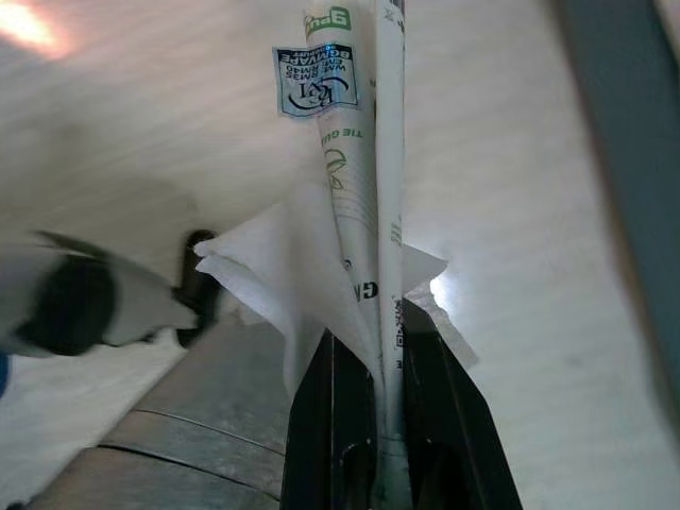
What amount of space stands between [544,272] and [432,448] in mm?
594

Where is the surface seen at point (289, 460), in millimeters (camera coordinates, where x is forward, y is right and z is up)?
(65, -8, -32)

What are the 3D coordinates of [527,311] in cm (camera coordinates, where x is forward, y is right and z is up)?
(59.5, 25.9, -8.6)

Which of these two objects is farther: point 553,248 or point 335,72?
point 553,248

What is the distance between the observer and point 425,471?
2.62 inches

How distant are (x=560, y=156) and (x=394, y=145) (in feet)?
1.94

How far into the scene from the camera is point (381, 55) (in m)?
0.10

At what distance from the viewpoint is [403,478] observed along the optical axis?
0.246 ft

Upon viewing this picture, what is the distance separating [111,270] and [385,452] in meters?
0.36

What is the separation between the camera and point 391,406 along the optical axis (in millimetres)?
76

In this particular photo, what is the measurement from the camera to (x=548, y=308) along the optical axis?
0.59 m

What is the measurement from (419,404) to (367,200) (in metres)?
0.05

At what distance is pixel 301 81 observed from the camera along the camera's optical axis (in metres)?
0.14

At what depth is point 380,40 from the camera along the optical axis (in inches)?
3.88

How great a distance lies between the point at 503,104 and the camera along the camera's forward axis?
0.60 m

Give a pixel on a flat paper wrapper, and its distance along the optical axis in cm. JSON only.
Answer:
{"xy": [357, 214], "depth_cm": 9.5}

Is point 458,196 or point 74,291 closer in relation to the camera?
point 74,291

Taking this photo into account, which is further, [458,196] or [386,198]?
[458,196]
